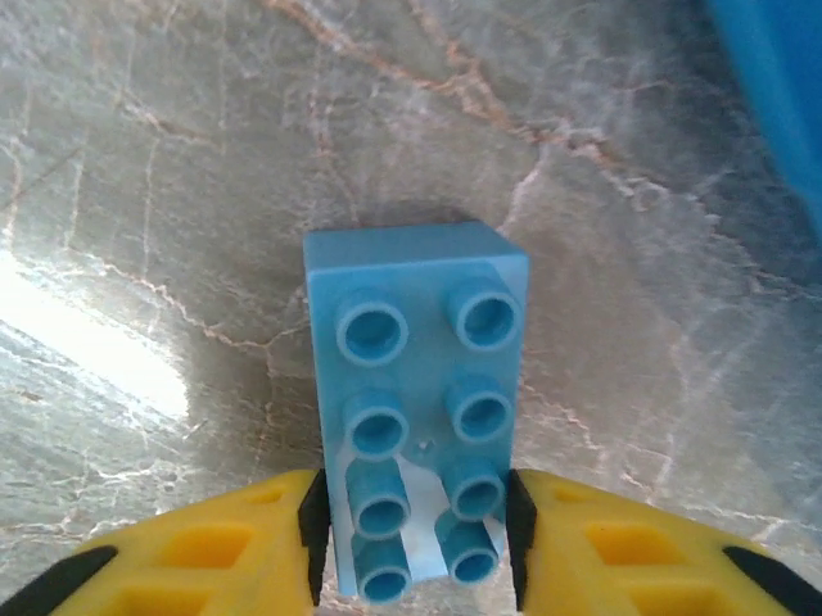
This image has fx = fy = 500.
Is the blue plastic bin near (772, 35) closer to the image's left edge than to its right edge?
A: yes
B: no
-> B
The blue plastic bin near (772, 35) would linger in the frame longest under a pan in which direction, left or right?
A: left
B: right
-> B
